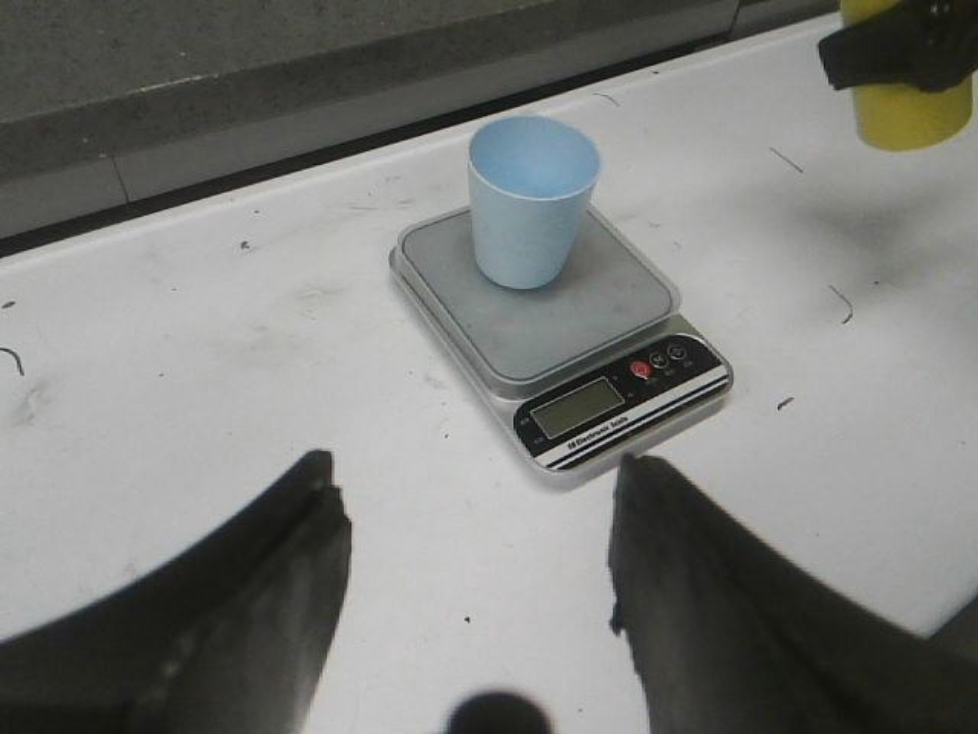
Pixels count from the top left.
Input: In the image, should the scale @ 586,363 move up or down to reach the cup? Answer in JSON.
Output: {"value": "up"}
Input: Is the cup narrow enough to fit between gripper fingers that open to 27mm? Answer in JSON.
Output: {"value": false}
